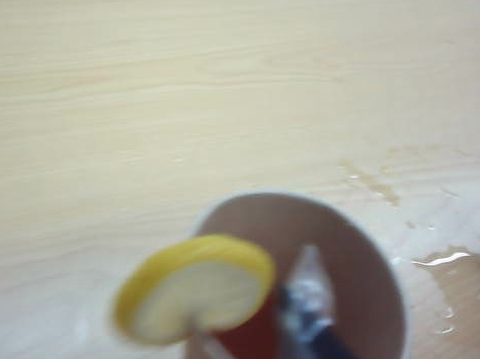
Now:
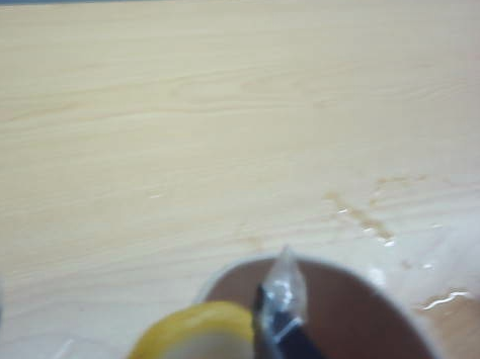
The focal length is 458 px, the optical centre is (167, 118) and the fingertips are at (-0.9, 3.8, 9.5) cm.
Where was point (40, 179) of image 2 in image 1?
[73, 144]
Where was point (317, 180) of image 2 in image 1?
[331, 148]
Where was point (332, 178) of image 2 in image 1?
[346, 146]
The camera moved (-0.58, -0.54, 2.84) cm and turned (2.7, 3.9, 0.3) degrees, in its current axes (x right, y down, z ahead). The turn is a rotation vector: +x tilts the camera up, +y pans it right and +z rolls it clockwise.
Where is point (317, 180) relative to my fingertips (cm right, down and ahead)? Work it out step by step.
In image 1: (331, 148)
Lens distortion: small
With the camera's turn undone = (331, 148) rotated by (-2.7, -3.9, -0.3) degrees = (297, 168)
Parallax in x = 297 - 317 = -20 px
Pixels from centre = 297 - 167 = 130 px
Depth = (focal length × move right - pixels from centre × move ahead) / parallax = (458 × (-0.58) - 130 × 2.84) / (-20) = (-265.64 - 369.2) / (-20) = -634.84 / (-20) = 31.7 cm
Right of the camera = (x - centre x) × depth / focal length = (317 - 167) × 31.7 / 458 = 10.4 cm
Down from the camera = (y - centre y) × depth / focal length = (180 - 118) × 31.7 / 458 = 4.3 cm
From the fingertips = (right, down, depth) - fingertips = (10.4, 4.3, 31.7) - (-0.9, 3.8, 9.5) = (11.3, 0.5, 22.2) cm
Between the fingers? no
